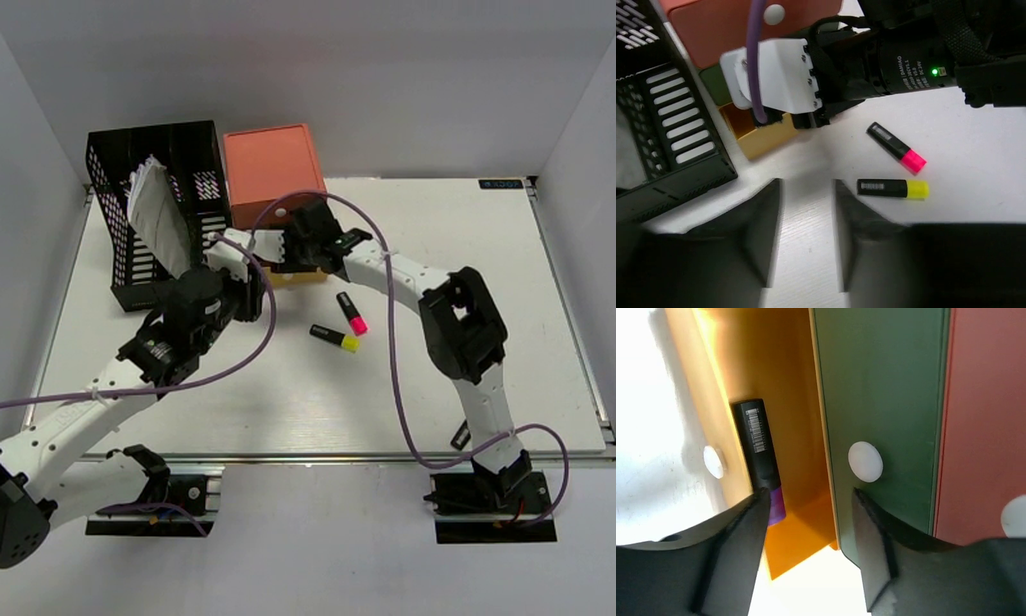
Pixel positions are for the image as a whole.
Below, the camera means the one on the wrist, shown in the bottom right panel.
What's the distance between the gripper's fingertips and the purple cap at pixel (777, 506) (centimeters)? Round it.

7 cm

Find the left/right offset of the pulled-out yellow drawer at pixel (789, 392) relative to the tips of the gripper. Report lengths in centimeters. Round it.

2 cm to the left

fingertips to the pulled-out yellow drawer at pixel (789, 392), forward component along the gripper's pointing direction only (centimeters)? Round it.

10 cm

